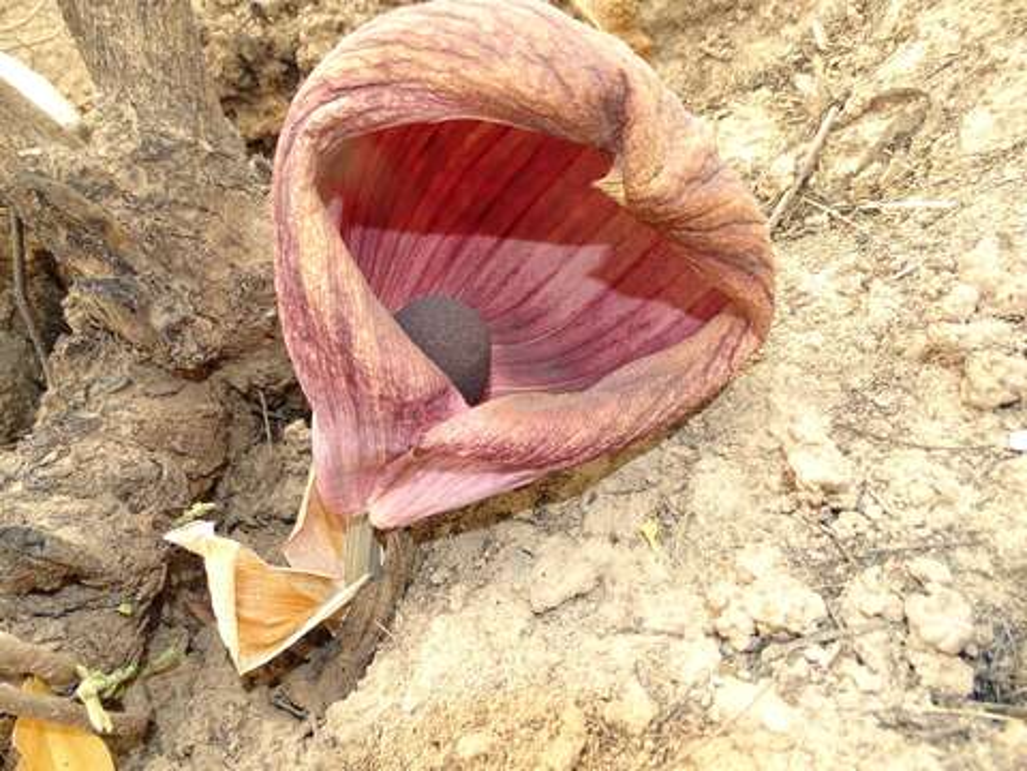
What's the physical length of the dark red spathe interior at 514,249 in meters?
=> 0.145 meters
Which is farther away in this picture, the stick on ground at 24,294 or the dark red spathe interior at 514,249?
=> the stick on ground
Do you know how wide the stick on ground at 24,294 is in meters?
=> 0.005 meters
distance camera the papery dried leaf at 259,596
[meters]
=> 0.595 meters
How long is the stick on ground at 24,294, as best you can tell in meters?
=> 0.081 meters
